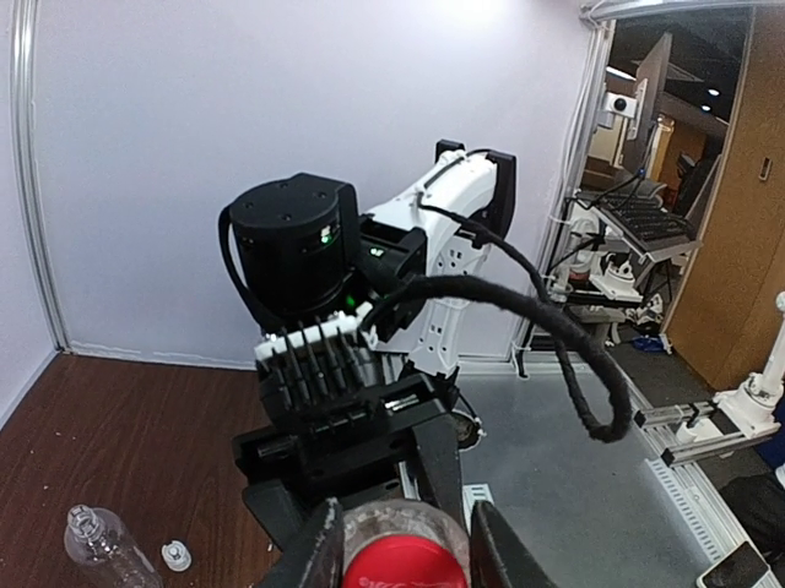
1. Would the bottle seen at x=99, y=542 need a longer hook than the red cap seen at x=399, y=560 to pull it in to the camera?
yes
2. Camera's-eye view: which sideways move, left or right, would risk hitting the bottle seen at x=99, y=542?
left
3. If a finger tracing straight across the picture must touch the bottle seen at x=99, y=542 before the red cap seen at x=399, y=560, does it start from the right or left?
left
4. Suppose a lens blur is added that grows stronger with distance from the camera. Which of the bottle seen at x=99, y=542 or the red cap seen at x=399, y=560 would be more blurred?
the bottle
